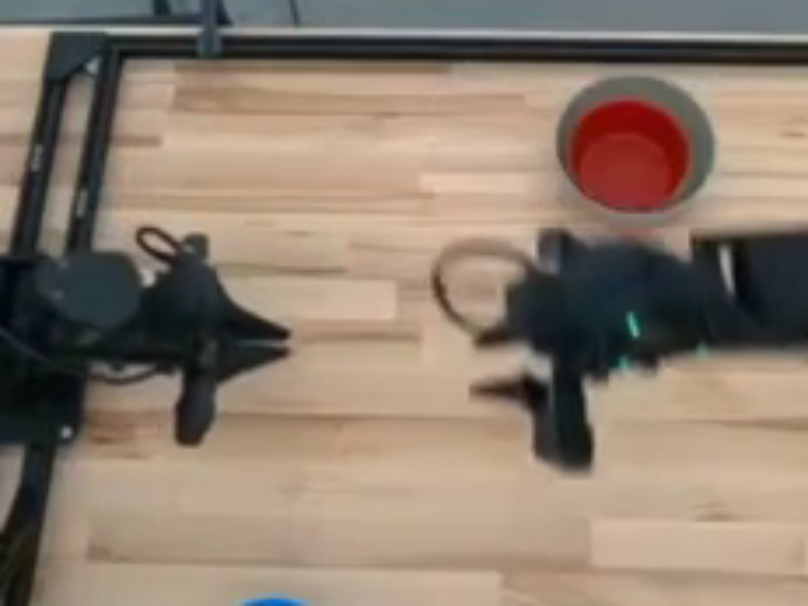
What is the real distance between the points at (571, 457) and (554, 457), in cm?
1.3
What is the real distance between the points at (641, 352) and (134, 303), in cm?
41.5
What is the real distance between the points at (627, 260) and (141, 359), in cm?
43.2
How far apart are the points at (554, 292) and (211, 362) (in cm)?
31.4
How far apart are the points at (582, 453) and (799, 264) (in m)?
0.200
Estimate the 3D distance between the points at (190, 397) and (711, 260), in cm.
42.4
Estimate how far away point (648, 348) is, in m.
0.768
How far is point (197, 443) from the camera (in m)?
0.899
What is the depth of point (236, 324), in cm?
96.4
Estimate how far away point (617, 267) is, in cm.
70.2
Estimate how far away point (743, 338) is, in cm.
71.0
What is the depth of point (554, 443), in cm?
76.4
